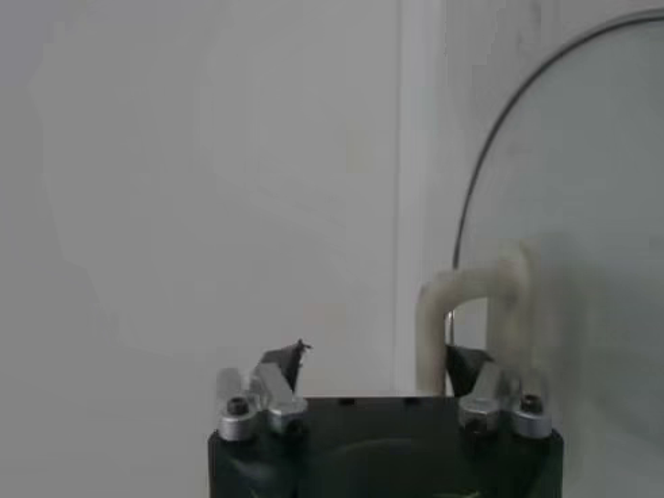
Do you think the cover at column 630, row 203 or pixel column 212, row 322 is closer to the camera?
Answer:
cover at column 630, row 203
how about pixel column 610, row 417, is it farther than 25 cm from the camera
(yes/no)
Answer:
No
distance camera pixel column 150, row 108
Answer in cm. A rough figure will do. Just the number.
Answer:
50
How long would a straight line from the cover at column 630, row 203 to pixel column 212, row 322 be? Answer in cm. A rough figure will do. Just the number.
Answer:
47
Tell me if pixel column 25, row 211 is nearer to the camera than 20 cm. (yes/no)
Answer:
No
